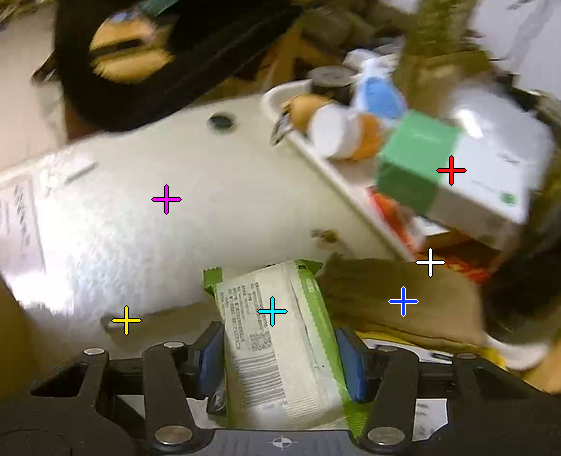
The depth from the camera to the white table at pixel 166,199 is 32.6 cm.
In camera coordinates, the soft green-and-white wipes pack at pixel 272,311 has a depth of 13.1 cm.
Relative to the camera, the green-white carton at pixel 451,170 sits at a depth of 26.6 cm.
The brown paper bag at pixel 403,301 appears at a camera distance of 23.7 cm.
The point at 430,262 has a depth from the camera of 29.8 cm.
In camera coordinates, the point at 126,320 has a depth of 24.6 cm.
